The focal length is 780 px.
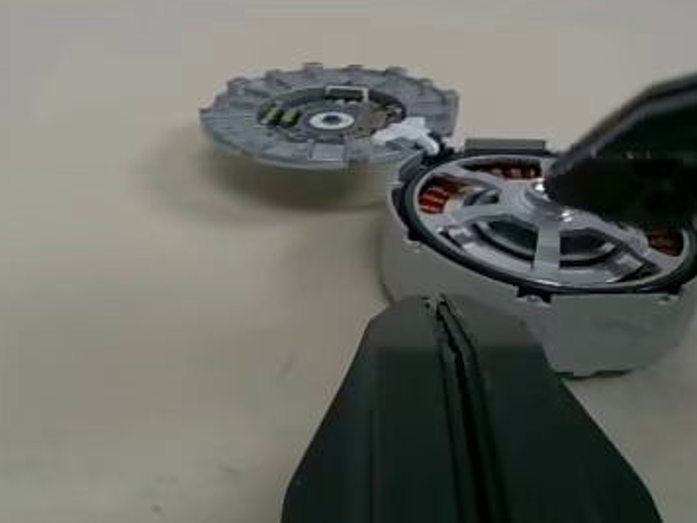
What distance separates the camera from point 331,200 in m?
0.27

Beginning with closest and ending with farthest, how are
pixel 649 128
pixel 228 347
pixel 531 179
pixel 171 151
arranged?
1. pixel 649 128
2. pixel 228 347
3. pixel 531 179
4. pixel 171 151

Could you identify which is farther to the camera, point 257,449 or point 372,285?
point 372,285

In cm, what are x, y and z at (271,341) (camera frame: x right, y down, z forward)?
(-2.0, 2.1, 20.4)

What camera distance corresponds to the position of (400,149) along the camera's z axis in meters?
0.24

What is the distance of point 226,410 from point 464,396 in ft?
0.39

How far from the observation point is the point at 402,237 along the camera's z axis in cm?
20.2

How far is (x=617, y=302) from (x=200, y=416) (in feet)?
0.33

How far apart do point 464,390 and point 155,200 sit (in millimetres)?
206

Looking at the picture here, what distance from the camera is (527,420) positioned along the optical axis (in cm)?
6.9

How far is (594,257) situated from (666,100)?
5.9cm

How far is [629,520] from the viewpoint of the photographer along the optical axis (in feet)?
0.21

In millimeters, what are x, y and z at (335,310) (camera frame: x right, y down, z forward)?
(-4, 14, 217)

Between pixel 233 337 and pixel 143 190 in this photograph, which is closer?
pixel 233 337

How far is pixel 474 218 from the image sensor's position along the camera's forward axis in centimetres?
21.5

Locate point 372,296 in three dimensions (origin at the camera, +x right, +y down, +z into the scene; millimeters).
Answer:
(7, 10, 223)

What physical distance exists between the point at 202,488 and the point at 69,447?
0.105ft

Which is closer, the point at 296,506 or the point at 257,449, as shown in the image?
the point at 296,506

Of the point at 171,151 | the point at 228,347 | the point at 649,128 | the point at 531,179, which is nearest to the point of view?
the point at 649,128

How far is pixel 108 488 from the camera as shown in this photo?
161 millimetres

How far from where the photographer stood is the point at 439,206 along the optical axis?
22.2 cm

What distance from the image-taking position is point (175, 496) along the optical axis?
16.0 cm
